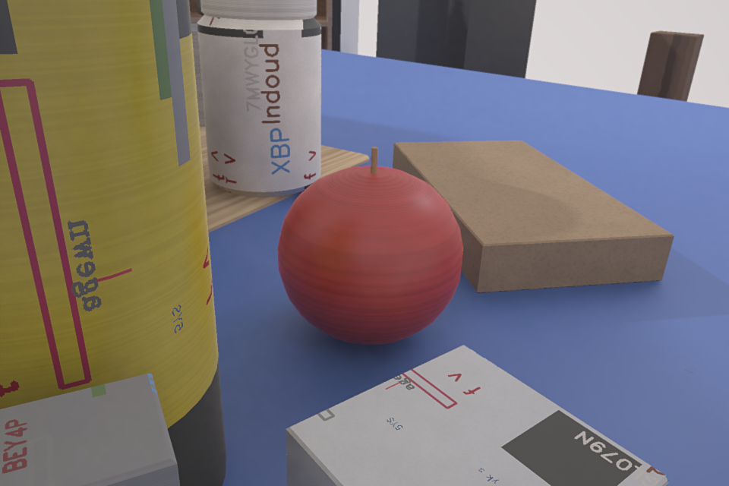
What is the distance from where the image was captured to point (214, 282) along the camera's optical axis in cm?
29.3

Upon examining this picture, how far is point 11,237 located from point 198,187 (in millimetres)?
44

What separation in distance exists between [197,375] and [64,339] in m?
0.039

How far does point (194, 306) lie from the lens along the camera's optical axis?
14.4 centimetres

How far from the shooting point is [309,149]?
0.396 meters

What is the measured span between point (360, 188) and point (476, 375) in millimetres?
80

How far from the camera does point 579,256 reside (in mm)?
294

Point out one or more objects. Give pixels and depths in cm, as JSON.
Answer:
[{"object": "box", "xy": [534, 219], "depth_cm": 31.2}]

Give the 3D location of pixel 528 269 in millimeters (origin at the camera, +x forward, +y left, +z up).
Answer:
(292, -80, -13)

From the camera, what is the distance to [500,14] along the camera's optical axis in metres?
2.616

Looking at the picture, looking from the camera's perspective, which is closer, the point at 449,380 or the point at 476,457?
the point at 476,457

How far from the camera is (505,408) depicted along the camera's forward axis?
0.570 ft

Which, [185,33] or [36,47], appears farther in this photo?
[185,33]

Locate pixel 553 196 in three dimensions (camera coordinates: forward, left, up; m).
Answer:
(0.346, -0.110, 0.027)

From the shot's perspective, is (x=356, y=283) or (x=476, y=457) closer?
(x=476, y=457)

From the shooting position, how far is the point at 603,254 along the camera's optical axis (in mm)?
296

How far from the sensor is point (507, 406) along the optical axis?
0.175 meters
